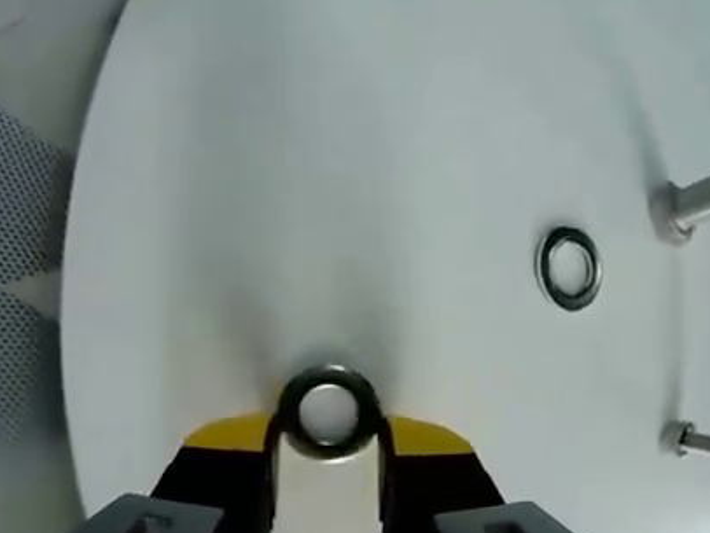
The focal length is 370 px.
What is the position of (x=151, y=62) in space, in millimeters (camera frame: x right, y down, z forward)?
(-99, -103, 144)

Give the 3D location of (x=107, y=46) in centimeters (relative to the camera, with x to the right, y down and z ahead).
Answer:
(-13.9, -12.9, 15.1)

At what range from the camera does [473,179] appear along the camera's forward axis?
14.0 cm

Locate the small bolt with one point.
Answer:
[709, 443]

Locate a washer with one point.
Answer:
(294,409)

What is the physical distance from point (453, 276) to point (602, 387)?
87mm

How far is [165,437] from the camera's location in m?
0.12

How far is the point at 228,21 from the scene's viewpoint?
14.9 centimetres

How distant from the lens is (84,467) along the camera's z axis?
112 millimetres

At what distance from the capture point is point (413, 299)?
13.1cm

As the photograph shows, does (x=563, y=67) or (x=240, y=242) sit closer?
(x=240, y=242)

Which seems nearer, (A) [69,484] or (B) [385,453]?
(B) [385,453]

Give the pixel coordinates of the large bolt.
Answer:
[709,196]

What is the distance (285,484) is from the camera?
117mm

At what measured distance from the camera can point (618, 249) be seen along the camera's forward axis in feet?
0.46

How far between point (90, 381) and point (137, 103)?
0.418 ft

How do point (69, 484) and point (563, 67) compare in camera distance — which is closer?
point (69, 484)

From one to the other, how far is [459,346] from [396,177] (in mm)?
67

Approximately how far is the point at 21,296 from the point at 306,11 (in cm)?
19.8

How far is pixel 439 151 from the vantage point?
0.14 metres
